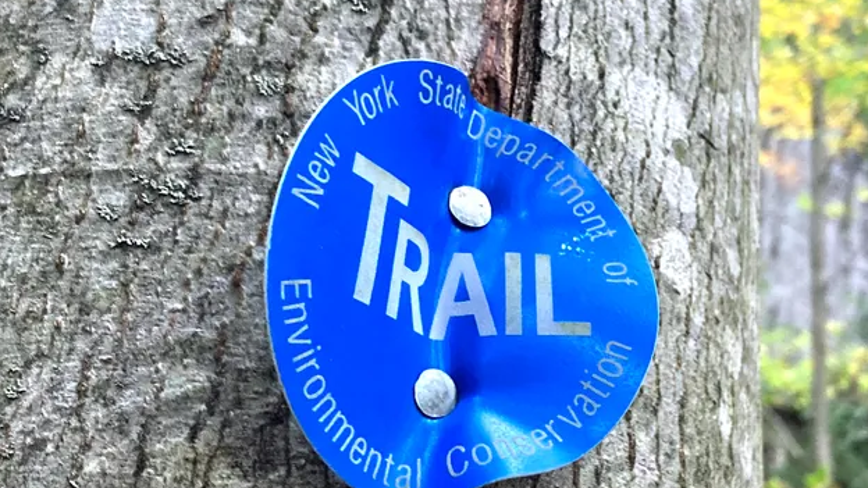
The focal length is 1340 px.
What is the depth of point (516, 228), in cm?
24.2
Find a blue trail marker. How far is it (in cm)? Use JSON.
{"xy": [448, 291], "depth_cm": 23.3}
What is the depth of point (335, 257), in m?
0.218
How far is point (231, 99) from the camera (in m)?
0.229
